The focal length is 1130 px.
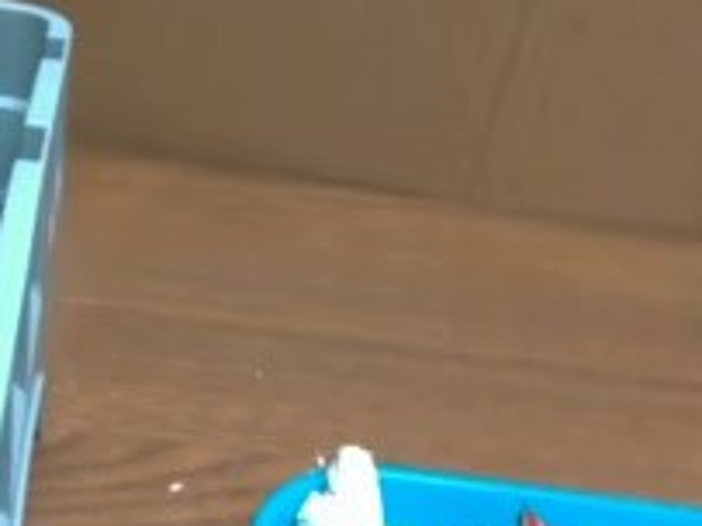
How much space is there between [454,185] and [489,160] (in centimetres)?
2.3

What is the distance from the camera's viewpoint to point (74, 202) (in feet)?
1.80

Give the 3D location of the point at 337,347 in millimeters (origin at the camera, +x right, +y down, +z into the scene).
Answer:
(-7, 36, 479)

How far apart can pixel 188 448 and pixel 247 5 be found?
27.2 cm

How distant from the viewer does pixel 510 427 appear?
1.487 feet

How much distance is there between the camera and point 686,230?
0.68 meters

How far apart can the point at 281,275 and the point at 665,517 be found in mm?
208

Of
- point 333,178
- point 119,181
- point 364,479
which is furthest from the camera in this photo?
point 333,178

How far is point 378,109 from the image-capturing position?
61.7cm

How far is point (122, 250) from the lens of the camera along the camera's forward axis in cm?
51.5

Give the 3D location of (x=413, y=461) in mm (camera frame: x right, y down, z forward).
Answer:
(22, 74, 419)

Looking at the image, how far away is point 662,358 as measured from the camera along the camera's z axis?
53.4 cm

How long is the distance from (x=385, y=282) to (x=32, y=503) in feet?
0.77

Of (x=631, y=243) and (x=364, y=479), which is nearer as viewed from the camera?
(x=364, y=479)

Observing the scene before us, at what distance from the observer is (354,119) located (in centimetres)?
62.0

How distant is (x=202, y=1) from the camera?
1.902 feet

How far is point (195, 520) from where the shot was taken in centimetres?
36.3

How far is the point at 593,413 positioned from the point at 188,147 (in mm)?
268

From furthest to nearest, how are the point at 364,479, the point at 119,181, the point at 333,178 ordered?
the point at 333,178
the point at 119,181
the point at 364,479

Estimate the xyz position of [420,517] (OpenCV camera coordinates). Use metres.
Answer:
(0.022, 0.085, 0.378)

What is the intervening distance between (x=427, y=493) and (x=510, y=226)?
0.903 ft

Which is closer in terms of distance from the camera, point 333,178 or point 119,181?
point 119,181
